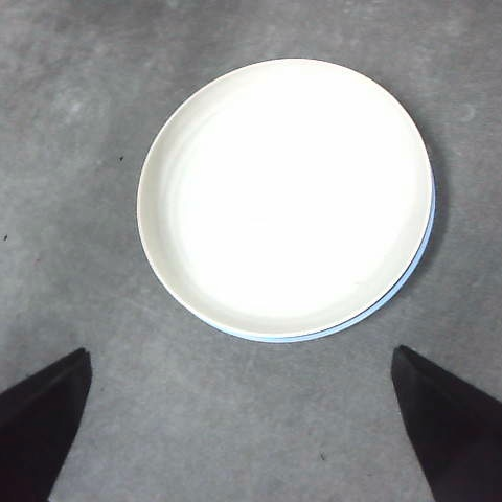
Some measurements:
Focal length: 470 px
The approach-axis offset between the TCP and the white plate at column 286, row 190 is 24.6 centimeters.
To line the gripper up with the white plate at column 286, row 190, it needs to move 3.3 centimeters to the right.
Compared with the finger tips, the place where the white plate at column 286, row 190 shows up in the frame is higher.
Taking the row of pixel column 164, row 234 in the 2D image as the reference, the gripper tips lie below it.
